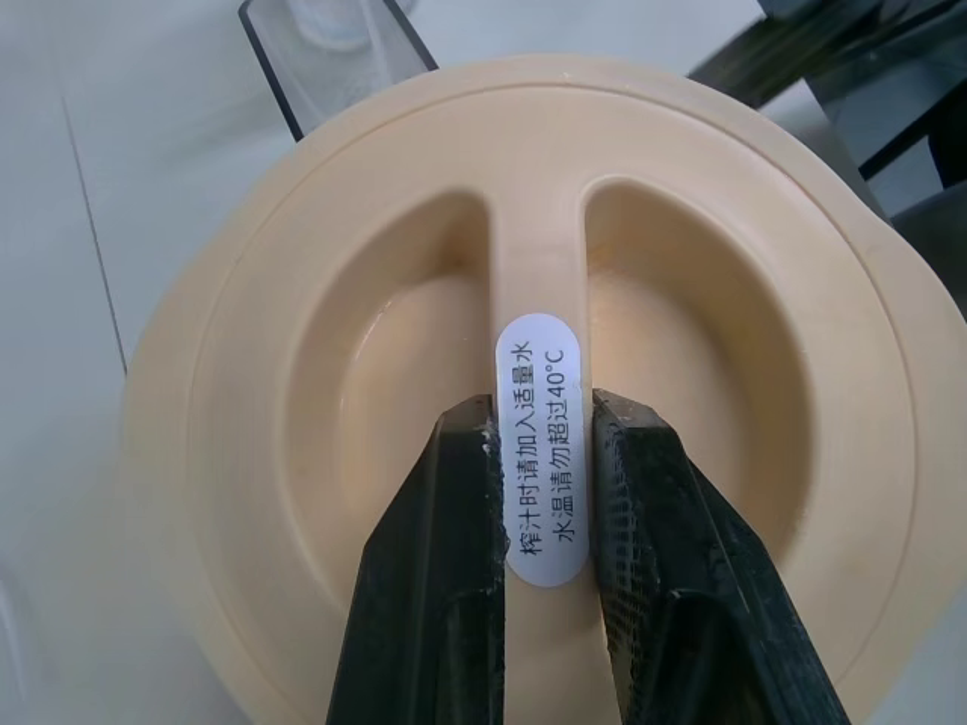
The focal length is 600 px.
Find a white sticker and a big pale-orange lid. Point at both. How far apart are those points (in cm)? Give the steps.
White sticker: pixel (540, 447), depth ≈ 8.9 cm
Big pale-orange lid: pixel (512, 301), depth ≈ 9.6 cm
Gap across the image ≈ 2.3 cm
Depth gap = 9.6 − 8.9 = 0.7 cm
Straight-line distance = √(gap across the image² + depth gap²) = √(2.3² + 0.7²) = 2.4 cm
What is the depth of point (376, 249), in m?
0.107
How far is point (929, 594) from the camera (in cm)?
9.0
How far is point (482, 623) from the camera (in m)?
0.060
